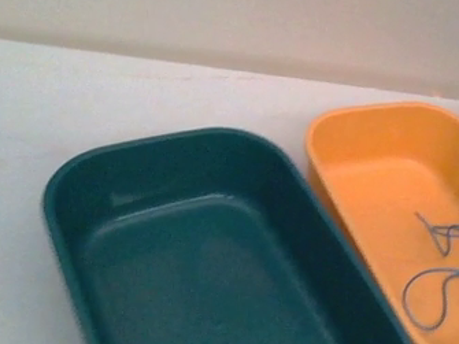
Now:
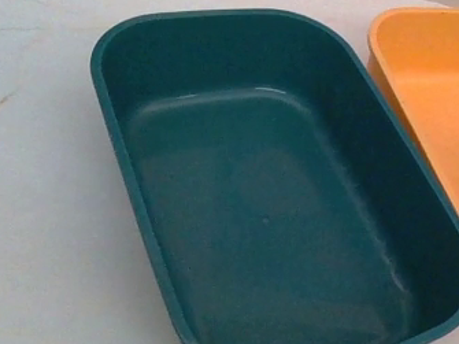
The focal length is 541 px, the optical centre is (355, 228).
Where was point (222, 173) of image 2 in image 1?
[175, 284]
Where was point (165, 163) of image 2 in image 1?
[119, 281]
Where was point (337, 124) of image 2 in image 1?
[282, 224]
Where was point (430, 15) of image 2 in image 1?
[363, 113]
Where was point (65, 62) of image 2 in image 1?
[20, 191]
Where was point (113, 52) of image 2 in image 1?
[62, 188]
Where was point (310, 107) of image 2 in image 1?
[256, 209]
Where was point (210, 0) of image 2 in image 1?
[158, 113]
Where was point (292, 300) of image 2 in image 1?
out of view
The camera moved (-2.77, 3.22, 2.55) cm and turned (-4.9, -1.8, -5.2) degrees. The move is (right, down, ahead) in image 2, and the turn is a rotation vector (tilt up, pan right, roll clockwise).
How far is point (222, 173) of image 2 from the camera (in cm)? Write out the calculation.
In image 1: (175, 284)
Lens distortion: small
With the camera's turn undone = (175, 284) rotated by (4.9, 1.8, 5.2) degrees = (192, 222)
Parallax in y = 222 - 173 = 49 px
Pixels from centre = 222 - 228 = -6 px
Depth = (focal length * move down - pixels from centre * move ahead) / parallax = (541 * 3.22 - (-6) * 2.55) / 49 = (1742.02 - (-15.3)) / 49 = 1757.32 / 49 = 35.9 cm
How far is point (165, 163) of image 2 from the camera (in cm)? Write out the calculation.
In image 1: (119, 281)
Lens distortion: small
With the camera's turn undone = (119, 281) rotated by (4.9, 1.8, 5.2) degrees = (138, 214)
Parallax in y = 214 - 163 = 51 px
Pixels from centre = 214 - 228 = -14 px
Depth = (focal length * move down - pixels from centre * move ahead) / parallax = (541 * 3.22 - (-14) * 2.55) / 51 = (1742.02 - (-35.7)) / 51 = 1777.72 / 51 = 34.9 cm
